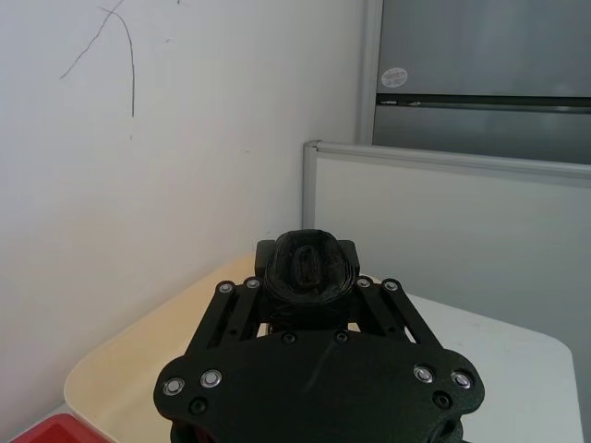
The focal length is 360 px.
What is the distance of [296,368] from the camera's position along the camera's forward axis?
0.108 metres

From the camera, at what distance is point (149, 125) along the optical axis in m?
0.416

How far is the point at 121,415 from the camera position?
42.1cm

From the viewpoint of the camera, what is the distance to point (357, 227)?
0.762 m

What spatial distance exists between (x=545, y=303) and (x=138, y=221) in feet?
2.235

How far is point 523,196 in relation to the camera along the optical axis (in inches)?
23.63

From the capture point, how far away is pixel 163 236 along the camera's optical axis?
492 mm

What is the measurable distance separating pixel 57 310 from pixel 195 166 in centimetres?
23.7

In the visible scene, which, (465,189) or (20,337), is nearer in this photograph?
(20,337)

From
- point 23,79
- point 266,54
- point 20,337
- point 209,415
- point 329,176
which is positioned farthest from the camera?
point 329,176

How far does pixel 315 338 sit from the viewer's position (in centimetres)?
11.9

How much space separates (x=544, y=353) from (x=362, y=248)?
362 mm

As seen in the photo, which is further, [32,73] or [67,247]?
[67,247]

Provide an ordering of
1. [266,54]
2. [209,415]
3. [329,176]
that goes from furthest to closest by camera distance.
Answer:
[329,176]
[266,54]
[209,415]

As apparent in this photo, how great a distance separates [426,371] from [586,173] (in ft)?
1.997

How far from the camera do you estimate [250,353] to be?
0.375 feet

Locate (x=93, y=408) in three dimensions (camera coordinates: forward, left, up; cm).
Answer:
(39.2, 21.9, -20.2)

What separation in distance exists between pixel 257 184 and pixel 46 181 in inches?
13.46

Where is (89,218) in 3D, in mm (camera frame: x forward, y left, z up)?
(392, 223, 5)

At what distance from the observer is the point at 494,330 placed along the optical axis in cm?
55.2

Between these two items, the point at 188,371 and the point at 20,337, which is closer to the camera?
the point at 188,371

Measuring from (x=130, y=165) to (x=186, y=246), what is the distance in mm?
160

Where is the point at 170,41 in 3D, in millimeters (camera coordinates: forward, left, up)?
(405, 140, 203)
